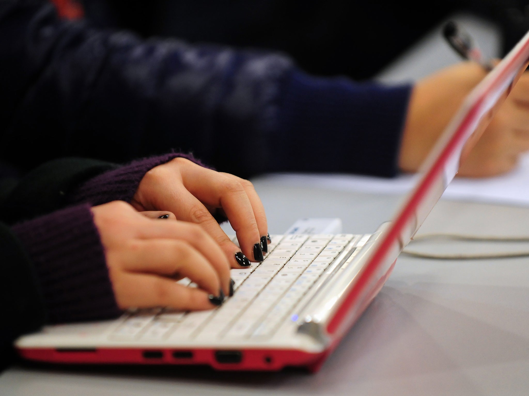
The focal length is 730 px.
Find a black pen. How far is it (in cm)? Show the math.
Pixel: (464, 45)
Endpoints: (444, 25), (491, 69)
Apparent size = √((491 - 444)² + (69 - 25)²) = 64 px
Real size ≈ 6.4 cm
Depth = focal length · real size / apparent size = 730 · 6.4 / 64 = 73.0 cm
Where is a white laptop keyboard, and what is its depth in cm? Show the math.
Pixel: (250, 295)
Endpoints: (113, 339), (360, 236)
Apparent size = √((360 - 113)² + (339 - 236)²) = 268 px
Real size ≈ 14.5 cm
Depth = focal length · real size / apparent size = 730 · 14.5 / 268 = 39.5 cm
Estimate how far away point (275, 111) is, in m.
0.729
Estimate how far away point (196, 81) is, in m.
0.736
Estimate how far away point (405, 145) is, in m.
0.732
